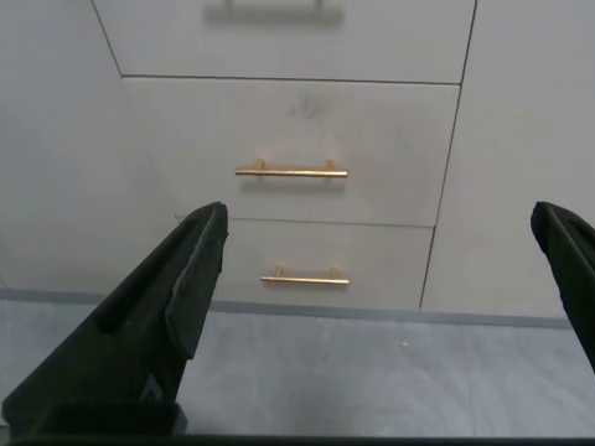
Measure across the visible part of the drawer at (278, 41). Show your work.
Physical size ≈ 40.5 cm
Opposite edges: (109, 41), (466, 41)
Size in the image = 466 − 109 = 357 px
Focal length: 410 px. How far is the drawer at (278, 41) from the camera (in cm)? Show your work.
Distance from the camera = focal length × physical size / size in the image = 410 × 40.5 / 357 = 46.5 cm
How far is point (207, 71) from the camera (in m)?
0.48
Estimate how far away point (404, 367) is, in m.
0.80
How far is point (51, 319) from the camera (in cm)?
85.8
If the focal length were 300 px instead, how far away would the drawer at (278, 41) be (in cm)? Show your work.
Distance from the camera = focal length × physical size / size in the image = 300 × 40.5 / 357 = 34.0 cm
